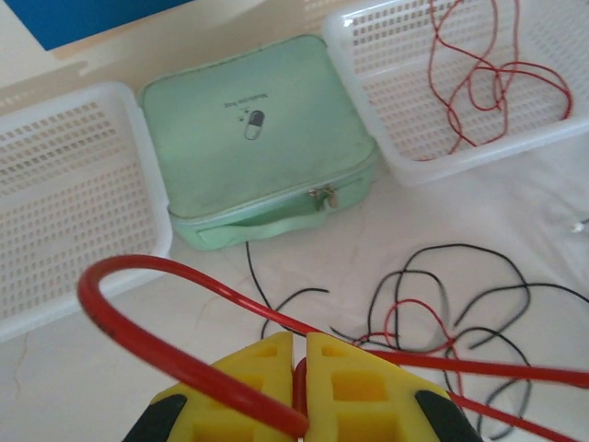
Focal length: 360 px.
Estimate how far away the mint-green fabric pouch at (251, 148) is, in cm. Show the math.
True size ~ 22.3 cm
Endpoints: (162, 175), (358, 116)
Size in the image = sqrt((358 - 162)**2 + (175 - 116)**2) = 205 px
Distance from the camera = focal length * true size / size in the image = 360 * 22.3 / 205 = 39.2 cm
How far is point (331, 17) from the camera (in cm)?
45.5
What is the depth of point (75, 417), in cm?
37.9
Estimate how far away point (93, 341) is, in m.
0.411
